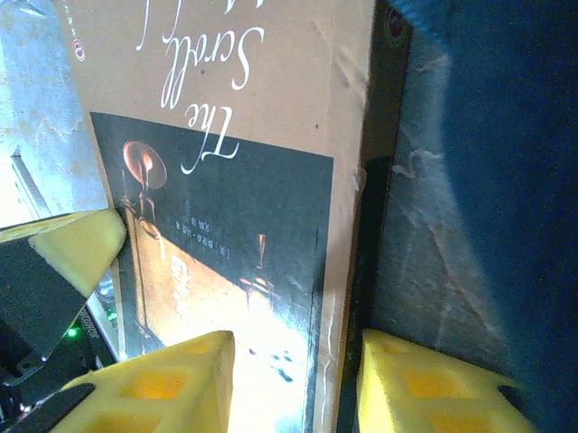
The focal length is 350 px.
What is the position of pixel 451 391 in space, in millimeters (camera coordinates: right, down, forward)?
(31, 35, 68)

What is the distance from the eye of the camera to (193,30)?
0.351ft

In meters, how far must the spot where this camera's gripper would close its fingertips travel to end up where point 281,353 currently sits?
0.013

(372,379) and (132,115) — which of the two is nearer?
(372,379)

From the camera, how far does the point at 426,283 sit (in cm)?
7.7

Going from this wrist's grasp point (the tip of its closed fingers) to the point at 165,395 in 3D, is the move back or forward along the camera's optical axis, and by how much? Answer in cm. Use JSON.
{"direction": "back", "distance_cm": 2.6}

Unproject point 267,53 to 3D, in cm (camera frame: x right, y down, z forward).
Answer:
(-0.6, -3.9, 8.6)

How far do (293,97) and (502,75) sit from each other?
43mm

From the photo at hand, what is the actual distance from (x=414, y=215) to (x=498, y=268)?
0.061 feet

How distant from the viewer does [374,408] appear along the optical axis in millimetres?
72

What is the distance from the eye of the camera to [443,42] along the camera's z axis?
2.46 inches

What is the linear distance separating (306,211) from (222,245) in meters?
0.044

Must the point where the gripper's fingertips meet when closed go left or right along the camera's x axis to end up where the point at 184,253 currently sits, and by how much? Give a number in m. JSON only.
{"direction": "left", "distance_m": 0.043}

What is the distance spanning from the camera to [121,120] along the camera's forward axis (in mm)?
155

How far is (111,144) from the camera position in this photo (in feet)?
0.542

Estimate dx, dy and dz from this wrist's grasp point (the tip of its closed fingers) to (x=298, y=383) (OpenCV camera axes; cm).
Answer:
(0.1, 1.4, 0.7)

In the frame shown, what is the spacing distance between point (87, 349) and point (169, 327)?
0.699ft

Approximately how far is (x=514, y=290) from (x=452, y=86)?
39mm

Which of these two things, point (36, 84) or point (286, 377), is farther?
point (36, 84)

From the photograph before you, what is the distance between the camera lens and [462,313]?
72mm

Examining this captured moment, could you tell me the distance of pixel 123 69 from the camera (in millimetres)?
145

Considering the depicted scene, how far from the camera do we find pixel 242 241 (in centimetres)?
10.8

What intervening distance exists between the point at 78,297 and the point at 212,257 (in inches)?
3.11

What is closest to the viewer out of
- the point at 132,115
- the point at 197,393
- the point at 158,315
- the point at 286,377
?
the point at 197,393

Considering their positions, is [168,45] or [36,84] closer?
[168,45]

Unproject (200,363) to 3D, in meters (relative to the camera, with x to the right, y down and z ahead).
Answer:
(-0.019, 0.030, 0.071)

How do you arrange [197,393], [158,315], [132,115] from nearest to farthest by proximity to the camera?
[197,393] < [132,115] < [158,315]
